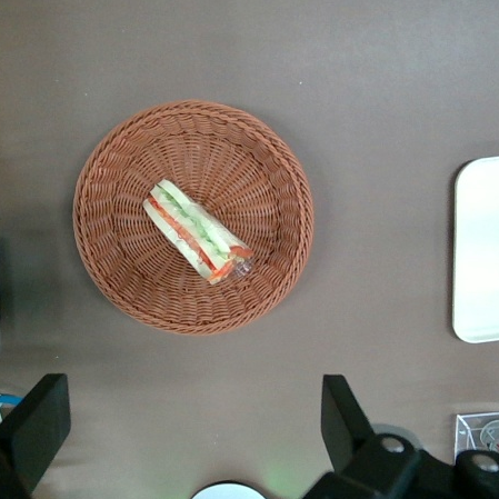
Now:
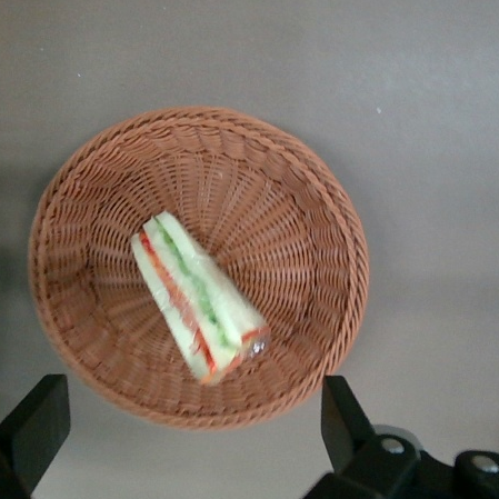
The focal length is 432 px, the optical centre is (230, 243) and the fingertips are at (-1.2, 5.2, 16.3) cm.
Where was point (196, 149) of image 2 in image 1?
[177, 132]
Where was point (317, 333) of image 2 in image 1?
[286, 248]
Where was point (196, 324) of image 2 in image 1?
[198, 245]
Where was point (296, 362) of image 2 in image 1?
[275, 271]
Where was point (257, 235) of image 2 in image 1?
[231, 185]
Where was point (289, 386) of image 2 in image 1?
[272, 288]
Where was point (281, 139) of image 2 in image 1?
[234, 113]
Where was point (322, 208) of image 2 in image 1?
[271, 156]
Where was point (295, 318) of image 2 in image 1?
[269, 242]
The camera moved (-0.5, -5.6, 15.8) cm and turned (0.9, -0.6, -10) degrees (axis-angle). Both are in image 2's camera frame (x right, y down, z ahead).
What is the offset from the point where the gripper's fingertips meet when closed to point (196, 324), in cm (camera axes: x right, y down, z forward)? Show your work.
Match in image 1: (198, 245)
Lens distortion: small
Corrected for the turn = (198, 245) rotated by (-0.9, 0.6, 10) degrees = (202, 247)
Shift in y = 247 - 324 = -77 px
Pixels from centre = 247 - 243 = 4 px
Depth = (focal length * move down - pixels from centre * move ahead) / shift = (432 * (-5.6) - 4 * 15.8) / (-77) = (-2419.2 - 63.2) / (-77) = -2482.4 / (-77) = 32.2 cm
Right of the camera = (x - centre x) * depth / focal length = (196 - 230) * 32.2 / 432 = -2.5 cm
Down from the camera = (y - centre y) * depth / focal length = (324 - 243) * 32.2 / 432 = 6.0 cm
From the fingertips = (right, down, depth) - fingertips = (-2.5, 6.0, 32.2) - (-1.2, 5.2, 16.3) = (-1.3, 0.8, 15.9) cm
Would closing now pinch that exact spot? no
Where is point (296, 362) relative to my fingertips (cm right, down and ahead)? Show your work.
Match in image 1: (275, 271)
Lens distortion: small
Corrected for the turn = (275, 271) rotated by (-0.9, 0.6, 10) degrees = (273, 286)
Shift in y = 286 - 362 = -76 px
Pixels from centre = 286 - 243 = 43 px
Depth = (focal length * move down - pixels from centre * move ahead) / shift = (432 * (-5.6) - 43 * 15.8) / (-76) = (-2419.2 - 679.4) / (-76) = -3098.6 / (-76) = 40.8 cm
Right of the camera = (x - centre x) * depth / focal length = (296 - 230) * 40.8 / 432 = 6.2 cm
Down from the camera = (y - centre y) * depth / focal length = (362 - 243) * 40.8 / 432 = 11.2 cm
From the fingertips = (right, down, depth) - fingertips = (6.2, 11.2, 40.8) - (-1.2, 5.2, 16.3) = (7.4, 6.0, 24.5) cm
Would closing now pinch that exact spot? no
